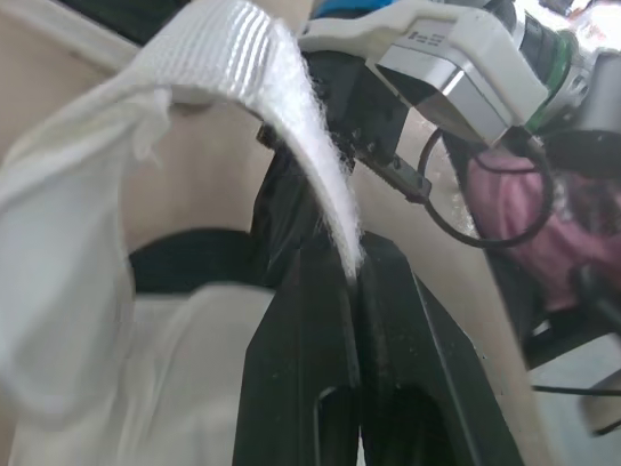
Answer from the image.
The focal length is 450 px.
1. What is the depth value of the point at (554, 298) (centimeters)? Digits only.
79.1
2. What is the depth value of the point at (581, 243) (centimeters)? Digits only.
76.5
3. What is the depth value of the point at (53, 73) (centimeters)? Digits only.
22.6
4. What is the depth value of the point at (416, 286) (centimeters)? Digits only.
7.1
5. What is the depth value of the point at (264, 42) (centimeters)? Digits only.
7.1
